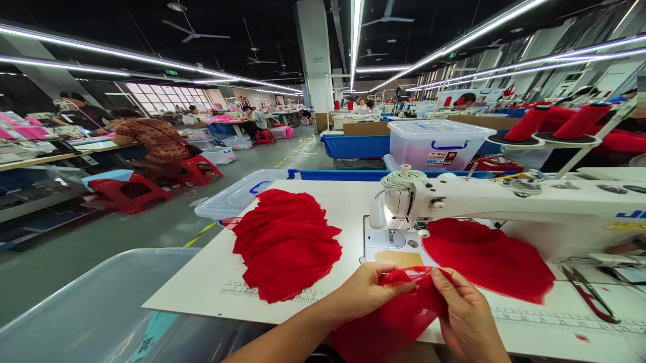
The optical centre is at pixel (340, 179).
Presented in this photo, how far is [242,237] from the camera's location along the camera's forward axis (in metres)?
0.37

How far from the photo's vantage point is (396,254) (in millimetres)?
359

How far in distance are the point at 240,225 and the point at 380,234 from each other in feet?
1.16

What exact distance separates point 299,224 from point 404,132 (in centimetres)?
85.0

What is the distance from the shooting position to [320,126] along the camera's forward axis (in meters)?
6.65

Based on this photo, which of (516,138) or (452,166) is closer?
(516,138)

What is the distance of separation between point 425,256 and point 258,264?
35.2 cm

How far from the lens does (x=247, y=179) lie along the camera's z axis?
1.04 metres

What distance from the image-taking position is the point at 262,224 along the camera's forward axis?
1.207 ft

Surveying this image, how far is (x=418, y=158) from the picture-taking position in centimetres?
89.1

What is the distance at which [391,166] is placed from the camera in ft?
3.86

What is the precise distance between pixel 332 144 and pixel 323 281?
1629 mm

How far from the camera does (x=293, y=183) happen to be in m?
0.68

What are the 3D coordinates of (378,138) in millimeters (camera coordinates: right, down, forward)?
(456, -669, 1950)

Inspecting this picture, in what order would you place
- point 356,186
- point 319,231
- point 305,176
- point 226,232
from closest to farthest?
1. point 319,231
2. point 226,232
3. point 356,186
4. point 305,176

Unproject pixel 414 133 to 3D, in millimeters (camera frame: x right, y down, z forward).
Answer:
(397, -338, 867)

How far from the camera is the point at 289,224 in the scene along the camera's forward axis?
36.2 cm

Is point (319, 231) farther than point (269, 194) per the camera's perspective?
No

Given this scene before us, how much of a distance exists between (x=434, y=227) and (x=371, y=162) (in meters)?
2.11

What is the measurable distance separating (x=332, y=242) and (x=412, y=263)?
0.18 m

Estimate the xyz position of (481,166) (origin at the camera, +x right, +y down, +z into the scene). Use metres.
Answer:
(1.641, -0.209, 1.874)

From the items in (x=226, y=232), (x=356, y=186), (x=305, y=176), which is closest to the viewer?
(x=226, y=232)
